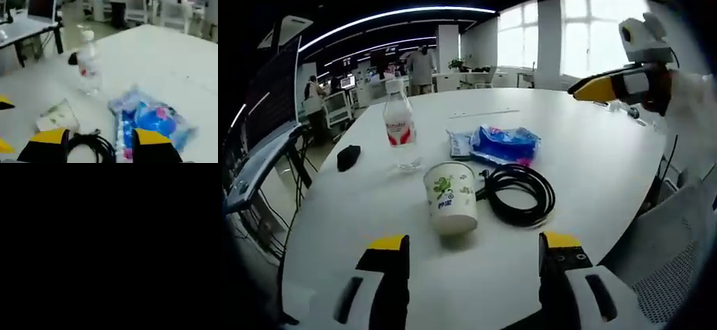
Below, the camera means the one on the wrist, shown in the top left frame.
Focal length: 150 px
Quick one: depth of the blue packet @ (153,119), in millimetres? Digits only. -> 300
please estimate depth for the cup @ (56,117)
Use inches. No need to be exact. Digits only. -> 11
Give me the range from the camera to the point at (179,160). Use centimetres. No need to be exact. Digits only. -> 7
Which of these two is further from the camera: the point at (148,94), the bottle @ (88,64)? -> point at (148,94)
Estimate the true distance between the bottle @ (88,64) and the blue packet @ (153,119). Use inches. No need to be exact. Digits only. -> 8
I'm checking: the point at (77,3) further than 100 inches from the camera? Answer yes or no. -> Yes
